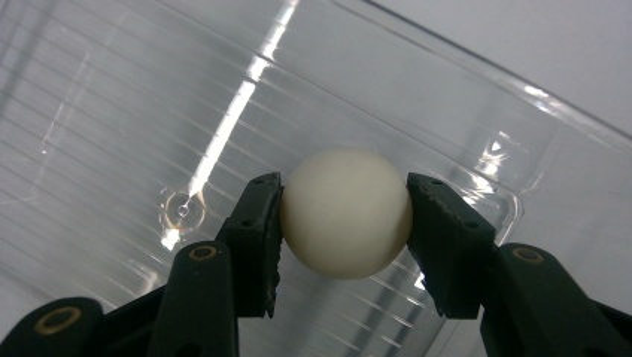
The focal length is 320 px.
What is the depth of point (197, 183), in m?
0.147
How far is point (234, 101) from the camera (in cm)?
14.5
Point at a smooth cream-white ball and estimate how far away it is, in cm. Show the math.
Position in the image: (345, 213)
Edge pixels: (282, 214), (410, 214)
Span in pixels = 410 - 282 = 128 px
Real span ≈ 3.2 cm
Depth = focal length × real span / span in pixels = 320 × 3.2 / 128 = 8.0 cm
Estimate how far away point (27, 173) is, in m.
0.154
